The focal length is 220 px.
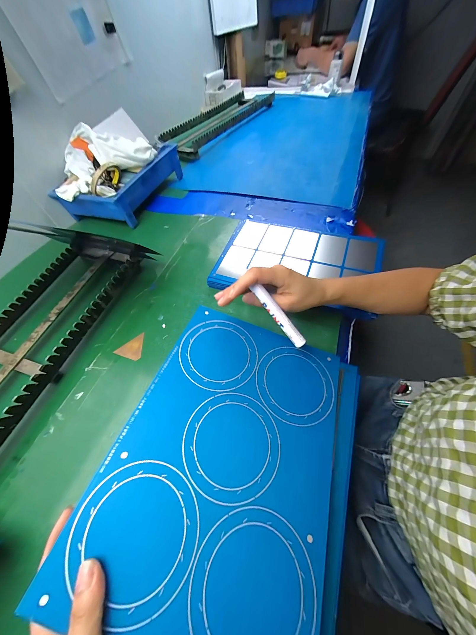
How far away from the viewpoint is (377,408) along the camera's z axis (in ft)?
1.230

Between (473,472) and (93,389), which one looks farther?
(93,389)

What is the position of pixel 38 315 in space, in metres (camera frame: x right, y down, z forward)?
(-0.401, -0.004, 0.452)

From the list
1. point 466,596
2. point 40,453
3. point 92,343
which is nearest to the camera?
point 466,596

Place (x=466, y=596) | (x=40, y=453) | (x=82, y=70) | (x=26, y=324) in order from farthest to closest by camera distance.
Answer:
(x=82, y=70) → (x=26, y=324) → (x=40, y=453) → (x=466, y=596)

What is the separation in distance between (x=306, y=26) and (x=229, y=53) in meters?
1.061

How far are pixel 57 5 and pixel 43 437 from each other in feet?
2.823

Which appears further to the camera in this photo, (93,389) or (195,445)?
(93,389)

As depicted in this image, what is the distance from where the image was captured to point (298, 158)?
69.7 centimetres

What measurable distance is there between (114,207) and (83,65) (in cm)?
38.4

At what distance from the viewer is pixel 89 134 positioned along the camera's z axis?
21.08 inches

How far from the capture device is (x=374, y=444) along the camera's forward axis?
13.67 inches

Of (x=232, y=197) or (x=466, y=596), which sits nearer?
(x=466, y=596)

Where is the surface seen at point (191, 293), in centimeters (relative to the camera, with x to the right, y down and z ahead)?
(-8.9, -4.6, 43.7)

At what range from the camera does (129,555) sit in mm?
180

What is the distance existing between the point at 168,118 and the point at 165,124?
0.031 m

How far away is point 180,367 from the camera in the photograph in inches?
10.73

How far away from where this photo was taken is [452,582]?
166mm

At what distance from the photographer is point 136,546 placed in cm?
18.3

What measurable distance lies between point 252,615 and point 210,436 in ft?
0.418

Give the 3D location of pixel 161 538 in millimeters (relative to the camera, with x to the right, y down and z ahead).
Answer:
(-64, 184, 187)

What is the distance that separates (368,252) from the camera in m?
0.458

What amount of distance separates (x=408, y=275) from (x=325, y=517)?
0.325m
